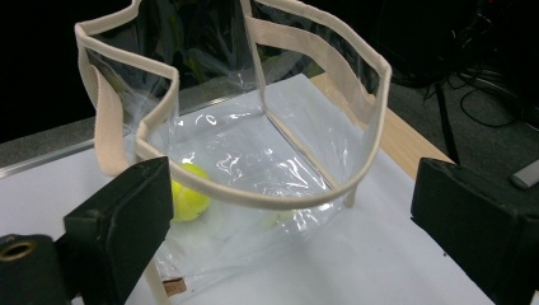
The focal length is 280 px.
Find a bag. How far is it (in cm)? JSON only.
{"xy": [237, 85], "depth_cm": 40.6}
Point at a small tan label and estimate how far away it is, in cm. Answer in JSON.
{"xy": [174, 286], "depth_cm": 25.3}
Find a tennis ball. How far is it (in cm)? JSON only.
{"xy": [191, 202], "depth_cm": 29.4}
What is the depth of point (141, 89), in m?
0.272
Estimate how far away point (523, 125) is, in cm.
134.4
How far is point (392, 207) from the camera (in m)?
0.354
